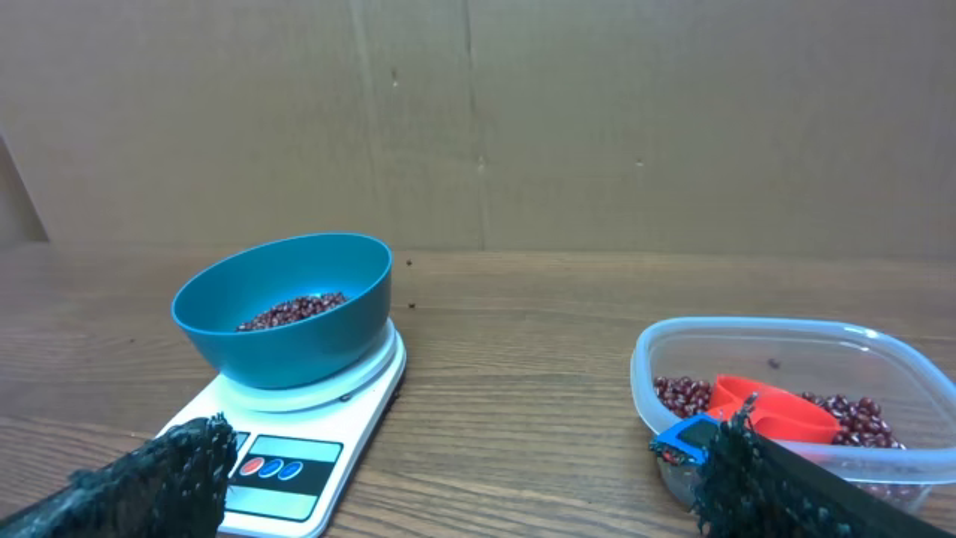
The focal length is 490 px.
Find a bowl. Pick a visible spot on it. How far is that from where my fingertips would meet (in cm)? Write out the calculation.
Where the fingertips would meet: pixel (473, 444), depth ≈ 9.5 cm
Bowl: pixel (280, 357), depth ≈ 32.3 cm
Ahead = object depth − fingertip depth = 32.3 − 9.5 = 22.8 cm
Right of the fingertips ≈ -12.9 cm
Down from the fingertips ≈ 2.6 cm
Straight-line distance = √(ahead² + right² + down²) = √(22.8² + (-12.9)² + 2.6²) = 26.3 cm
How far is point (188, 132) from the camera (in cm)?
69.5
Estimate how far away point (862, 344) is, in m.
0.296
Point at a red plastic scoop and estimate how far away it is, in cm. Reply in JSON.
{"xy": [787, 419], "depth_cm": 25.8}
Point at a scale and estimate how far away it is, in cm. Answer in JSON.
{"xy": [303, 426], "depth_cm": 34.0}
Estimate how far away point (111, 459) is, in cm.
36.1
